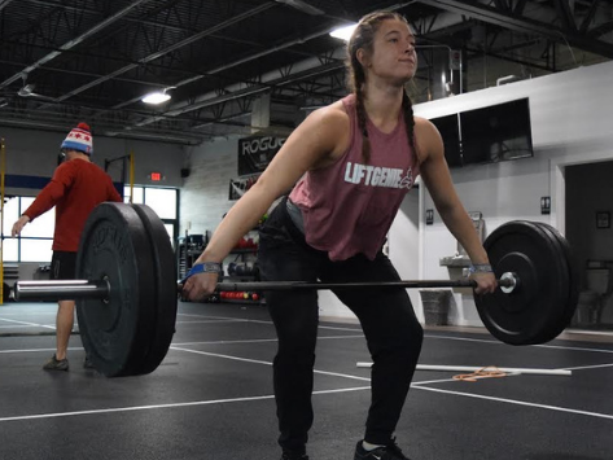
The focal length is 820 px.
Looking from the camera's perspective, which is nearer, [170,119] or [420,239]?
[420,239]

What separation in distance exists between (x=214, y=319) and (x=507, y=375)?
17.6ft

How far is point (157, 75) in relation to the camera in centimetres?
1295

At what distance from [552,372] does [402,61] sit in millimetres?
2527

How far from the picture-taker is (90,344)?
2.00 metres

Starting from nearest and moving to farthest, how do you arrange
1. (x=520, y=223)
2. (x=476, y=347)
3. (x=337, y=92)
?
1. (x=520, y=223)
2. (x=476, y=347)
3. (x=337, y=92)

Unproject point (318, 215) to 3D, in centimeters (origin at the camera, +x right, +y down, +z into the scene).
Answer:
(3, -3, 194)

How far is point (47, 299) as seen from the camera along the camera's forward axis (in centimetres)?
190

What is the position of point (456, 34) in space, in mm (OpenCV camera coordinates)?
(1937, -2520, 10559)

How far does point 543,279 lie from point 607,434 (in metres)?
0.58

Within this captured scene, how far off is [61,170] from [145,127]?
12261mm

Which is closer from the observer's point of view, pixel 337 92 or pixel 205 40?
pixel 205 40

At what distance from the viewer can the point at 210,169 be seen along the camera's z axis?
55.7 ft

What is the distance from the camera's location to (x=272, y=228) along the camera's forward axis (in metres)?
2.04

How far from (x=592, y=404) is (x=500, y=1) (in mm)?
5349

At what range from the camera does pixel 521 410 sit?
9.91 ft

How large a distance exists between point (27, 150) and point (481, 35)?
380 inches

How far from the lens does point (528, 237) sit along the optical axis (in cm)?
249

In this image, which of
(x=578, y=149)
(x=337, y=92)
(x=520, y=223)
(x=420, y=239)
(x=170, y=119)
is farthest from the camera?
(x=170, y=119)

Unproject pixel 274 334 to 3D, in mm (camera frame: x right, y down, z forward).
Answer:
(-266, 862, 6728)

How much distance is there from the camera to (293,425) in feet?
6.28

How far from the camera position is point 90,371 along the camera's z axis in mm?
4077

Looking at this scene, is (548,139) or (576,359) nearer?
(576,359)
